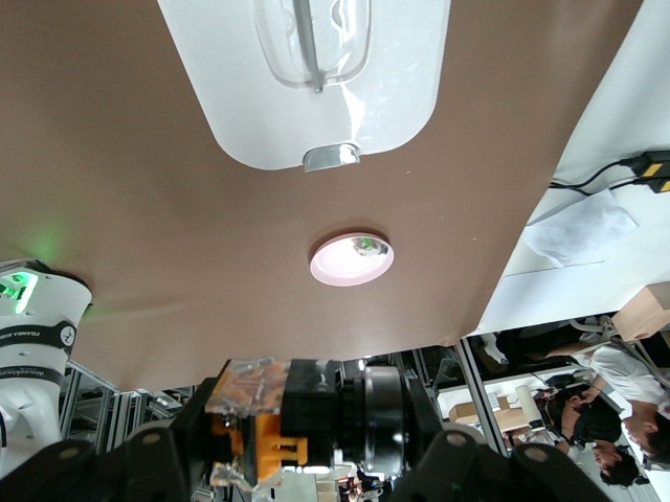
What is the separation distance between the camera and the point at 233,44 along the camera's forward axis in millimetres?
345

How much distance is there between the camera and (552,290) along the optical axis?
1.221 meters

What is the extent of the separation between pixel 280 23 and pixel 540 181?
638 mm

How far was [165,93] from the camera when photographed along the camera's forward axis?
52.5cm

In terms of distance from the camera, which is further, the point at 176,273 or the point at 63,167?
the point at 176,273

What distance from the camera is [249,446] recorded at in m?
0.123

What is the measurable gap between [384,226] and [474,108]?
0.291 metres

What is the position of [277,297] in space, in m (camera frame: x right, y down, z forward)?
(-0.147, 0.103, 0.992)

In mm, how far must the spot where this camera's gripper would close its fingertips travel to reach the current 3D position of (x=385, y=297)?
928

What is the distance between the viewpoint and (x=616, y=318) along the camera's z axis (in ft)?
4.811

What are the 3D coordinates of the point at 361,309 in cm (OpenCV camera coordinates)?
(6.4, 14.6, 111.1)

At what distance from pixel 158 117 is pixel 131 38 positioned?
0.351 ft

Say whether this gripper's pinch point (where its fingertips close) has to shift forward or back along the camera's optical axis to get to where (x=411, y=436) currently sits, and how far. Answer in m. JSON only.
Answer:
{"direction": "back", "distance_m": 0.031}

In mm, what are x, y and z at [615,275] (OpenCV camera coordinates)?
(831, 60, 1207)

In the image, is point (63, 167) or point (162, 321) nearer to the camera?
point (63, 167)

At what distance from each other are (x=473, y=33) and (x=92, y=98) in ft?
1.642

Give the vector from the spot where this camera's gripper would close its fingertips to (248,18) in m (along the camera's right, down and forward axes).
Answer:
(-0.063, -0.257, 0.165)

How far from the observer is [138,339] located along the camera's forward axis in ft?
3.452

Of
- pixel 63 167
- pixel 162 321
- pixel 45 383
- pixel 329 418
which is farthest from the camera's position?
pixel 162 321

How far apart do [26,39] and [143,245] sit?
0.380 meters

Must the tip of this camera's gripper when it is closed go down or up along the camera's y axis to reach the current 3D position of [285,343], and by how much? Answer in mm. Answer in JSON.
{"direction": "down", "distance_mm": 202}

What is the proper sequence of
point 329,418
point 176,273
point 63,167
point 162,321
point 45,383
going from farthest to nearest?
point 162,321, point 176,273, point 45,383, point 63,167, point 329,418

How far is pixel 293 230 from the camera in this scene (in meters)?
0.795

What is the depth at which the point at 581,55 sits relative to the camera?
578mm

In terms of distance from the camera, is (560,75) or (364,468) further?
(560,75)

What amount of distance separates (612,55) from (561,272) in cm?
69.0

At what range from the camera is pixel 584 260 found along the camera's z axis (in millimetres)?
1101
